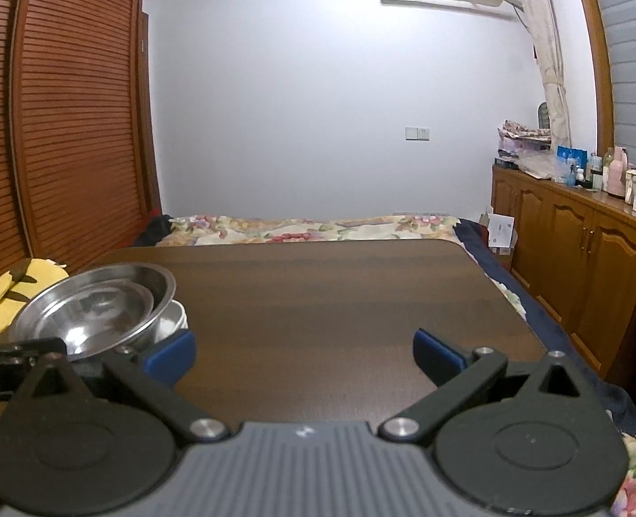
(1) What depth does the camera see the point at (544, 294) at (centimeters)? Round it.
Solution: It's about 144 cm away.
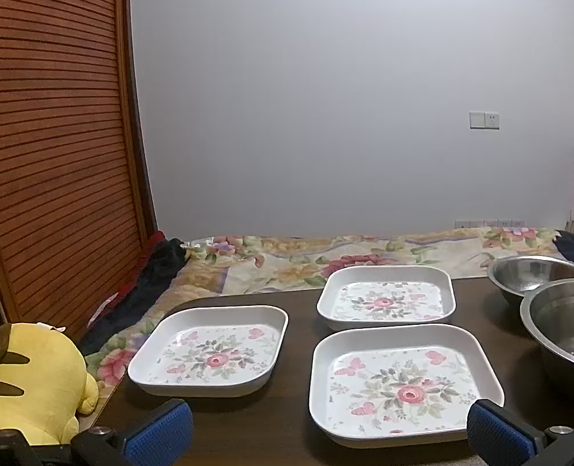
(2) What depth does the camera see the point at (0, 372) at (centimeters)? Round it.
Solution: It's about 58 cm away.
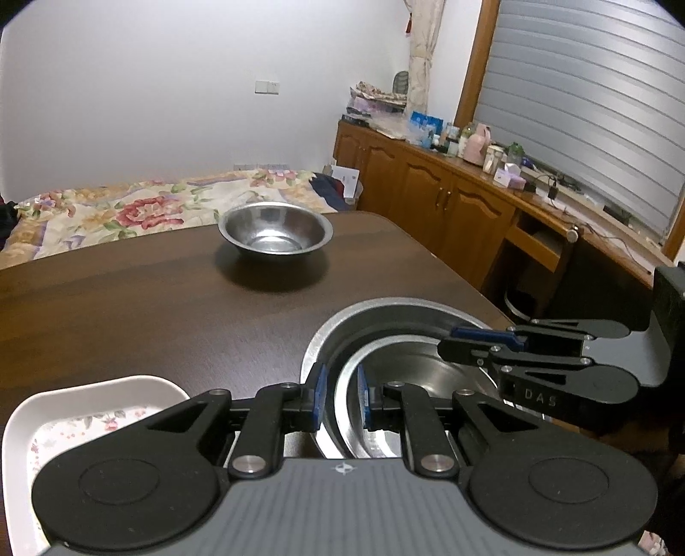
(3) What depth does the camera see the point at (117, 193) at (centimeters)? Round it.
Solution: It's about 102 cm away.
